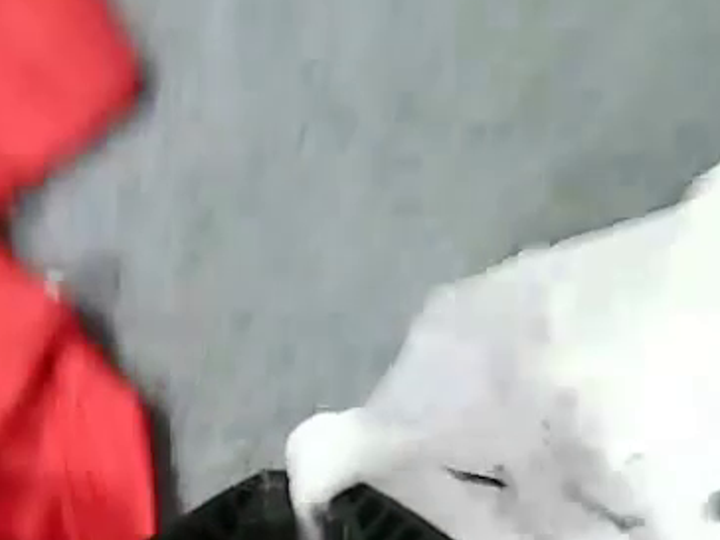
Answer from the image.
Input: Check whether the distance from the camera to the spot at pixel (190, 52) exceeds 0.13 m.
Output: yes
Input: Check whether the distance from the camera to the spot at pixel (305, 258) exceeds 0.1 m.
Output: yes
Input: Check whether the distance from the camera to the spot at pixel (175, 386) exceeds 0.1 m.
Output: yes
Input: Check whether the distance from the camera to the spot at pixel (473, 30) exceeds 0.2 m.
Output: yes
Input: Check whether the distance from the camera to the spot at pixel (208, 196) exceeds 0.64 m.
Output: no
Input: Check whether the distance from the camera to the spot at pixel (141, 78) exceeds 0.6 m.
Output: no
